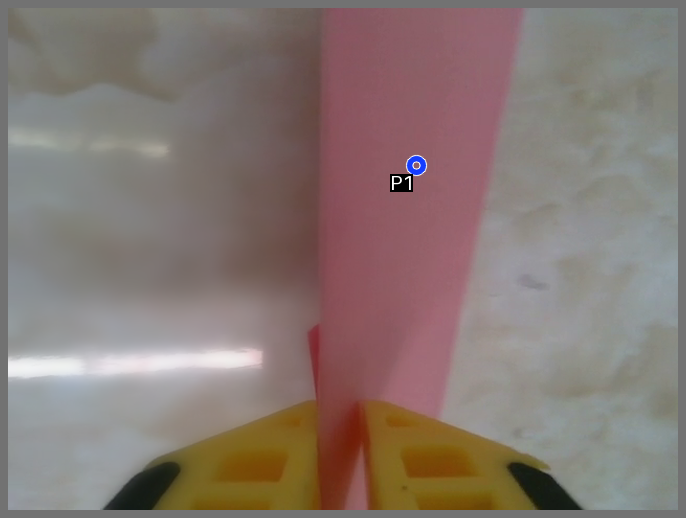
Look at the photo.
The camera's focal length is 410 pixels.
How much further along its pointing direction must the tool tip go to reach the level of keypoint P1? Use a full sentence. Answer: Moving straight along its axis, the tool tip reaches the level of keypoint P1 after 6.7 cm.
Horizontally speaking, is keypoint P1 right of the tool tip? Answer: Yes.
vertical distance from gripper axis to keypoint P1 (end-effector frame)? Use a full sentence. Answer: To line the gripper up with keypoint P1 in its own frame, it must move 4.3 cm up.
